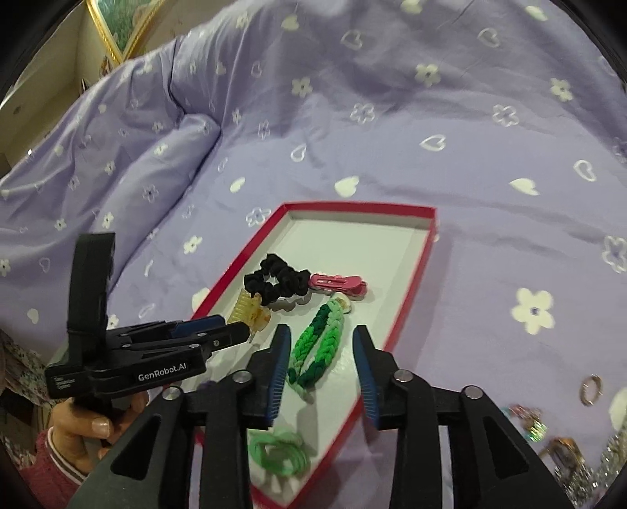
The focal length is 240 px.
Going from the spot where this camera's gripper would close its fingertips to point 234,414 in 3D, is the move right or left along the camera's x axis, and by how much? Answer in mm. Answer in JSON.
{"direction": "left", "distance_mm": 26}

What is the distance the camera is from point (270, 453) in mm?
139

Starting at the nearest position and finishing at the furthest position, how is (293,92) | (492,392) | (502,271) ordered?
(492,392) < (502,271) < (293,92)

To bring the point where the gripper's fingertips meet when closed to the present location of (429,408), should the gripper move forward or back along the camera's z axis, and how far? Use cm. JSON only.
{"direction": "back", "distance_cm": 6.9}

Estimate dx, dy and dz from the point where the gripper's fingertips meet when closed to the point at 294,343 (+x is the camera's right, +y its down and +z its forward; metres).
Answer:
(-0.023, 0.031, 0.081)

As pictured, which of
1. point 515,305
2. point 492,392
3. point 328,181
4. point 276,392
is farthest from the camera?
point 328,181

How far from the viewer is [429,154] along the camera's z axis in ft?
0.892

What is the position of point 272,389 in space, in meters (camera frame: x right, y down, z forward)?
(-0.016, 0.042, 0.074)

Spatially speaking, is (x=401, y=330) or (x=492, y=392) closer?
(x=492, y=392)

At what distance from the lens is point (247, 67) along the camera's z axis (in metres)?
0.386

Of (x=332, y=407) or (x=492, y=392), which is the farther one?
(x=332, y=407)

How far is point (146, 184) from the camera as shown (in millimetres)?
480

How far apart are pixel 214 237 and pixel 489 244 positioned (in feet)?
1.261

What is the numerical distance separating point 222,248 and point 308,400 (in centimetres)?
26.2

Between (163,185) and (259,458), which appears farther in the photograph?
(163,185)

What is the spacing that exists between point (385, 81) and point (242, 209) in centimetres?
33.2

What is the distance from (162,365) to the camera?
4.31 inches

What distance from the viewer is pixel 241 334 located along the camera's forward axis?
0.192 m

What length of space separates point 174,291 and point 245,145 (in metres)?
0.375

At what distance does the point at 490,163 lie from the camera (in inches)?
8.67

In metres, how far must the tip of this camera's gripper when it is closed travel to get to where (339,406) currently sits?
0.072

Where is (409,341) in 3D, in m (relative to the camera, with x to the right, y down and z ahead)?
(0.069, 0.055, 0.168)

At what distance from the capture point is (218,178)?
0.507 m

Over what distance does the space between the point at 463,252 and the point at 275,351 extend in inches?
7.34

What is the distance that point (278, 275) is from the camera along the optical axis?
9.76 inches

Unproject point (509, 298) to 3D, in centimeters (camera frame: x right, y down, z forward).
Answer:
(15.5, 2.4, 14.9)

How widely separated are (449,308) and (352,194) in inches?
8.06
